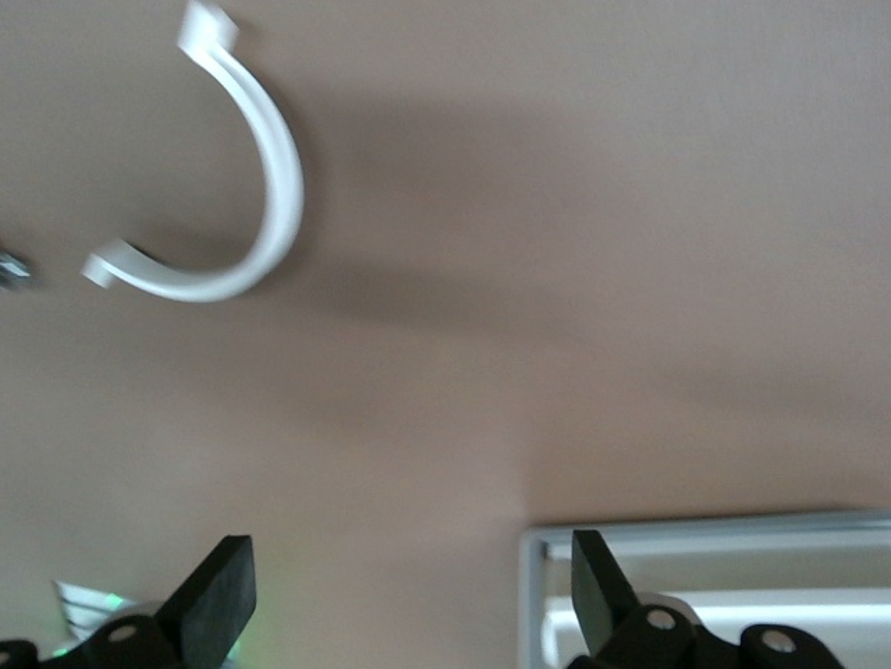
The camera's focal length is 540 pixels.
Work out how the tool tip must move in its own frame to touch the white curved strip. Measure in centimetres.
11.9 cm left, 21.5 cm up and 14.2 cm forward in the gripper frame.

